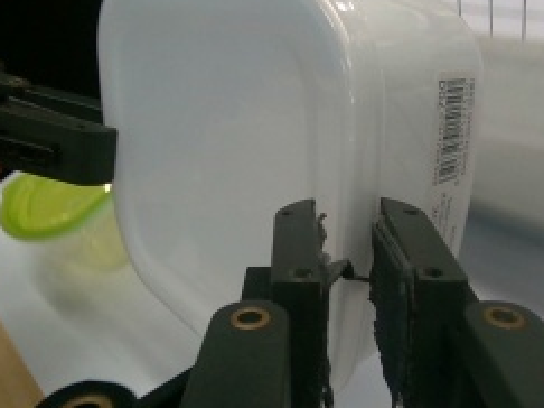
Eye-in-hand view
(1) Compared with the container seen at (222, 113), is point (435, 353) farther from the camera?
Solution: Nope.
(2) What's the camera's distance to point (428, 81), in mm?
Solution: 131 millimetres.
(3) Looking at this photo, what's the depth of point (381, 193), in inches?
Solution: 4.7 inches.
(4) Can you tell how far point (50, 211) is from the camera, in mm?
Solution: 330 millimetres.
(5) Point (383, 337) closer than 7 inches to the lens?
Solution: Yep.
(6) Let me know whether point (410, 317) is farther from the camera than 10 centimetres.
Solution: Nope.
